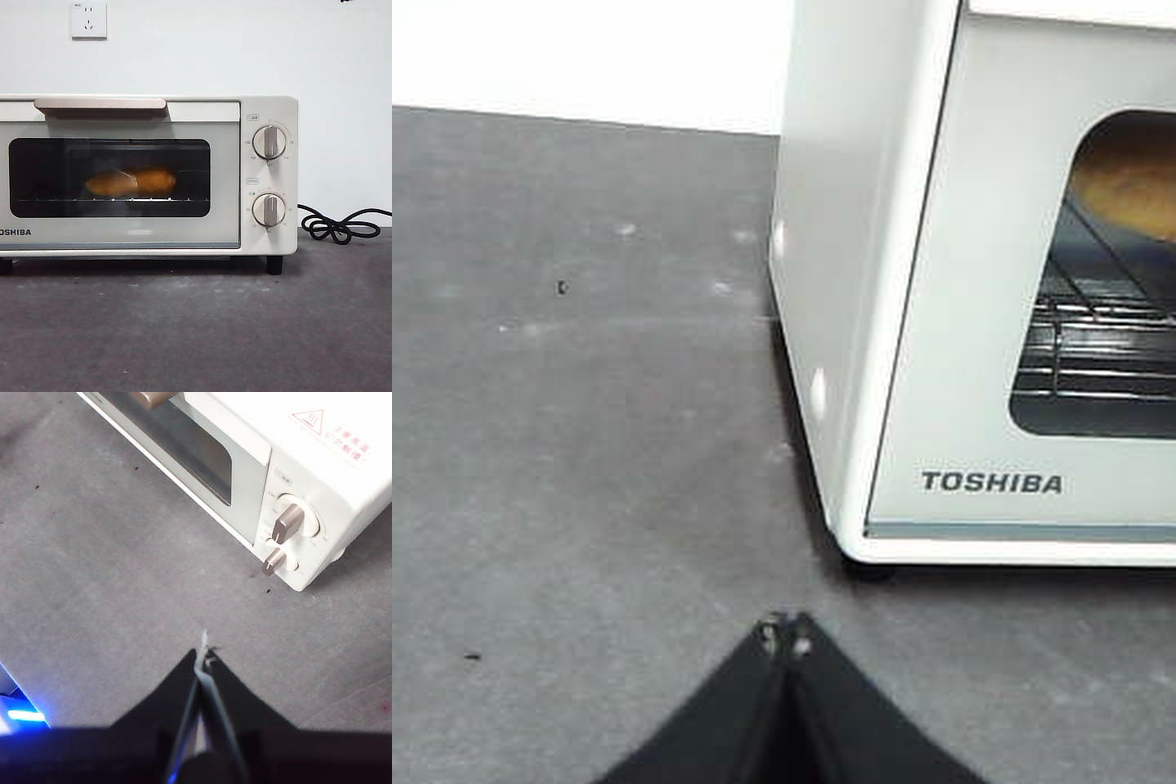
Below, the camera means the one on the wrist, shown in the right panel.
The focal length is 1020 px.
The remaining forward travel before the fingers are even with the oven at column 938, row 306 is 14.2 cm.
The arm's lateral step to align the jaws with the oven at column 938, row 306 is 3.7 cm to the right.
In gripper coordinates, the vertical delta from the gripper's pointing axis to the oven at column 938, row 306 is 1.4 cm up.
